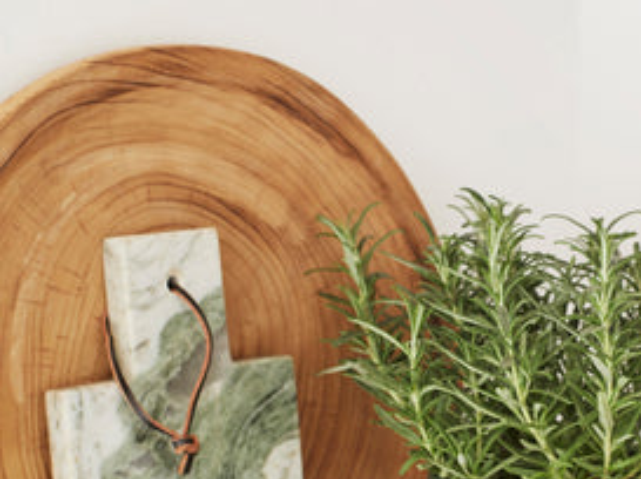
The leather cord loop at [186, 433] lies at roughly 1.40 m from the camera.
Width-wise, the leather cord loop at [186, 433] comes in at 0.05 m.
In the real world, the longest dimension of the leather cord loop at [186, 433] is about 0.12 m.
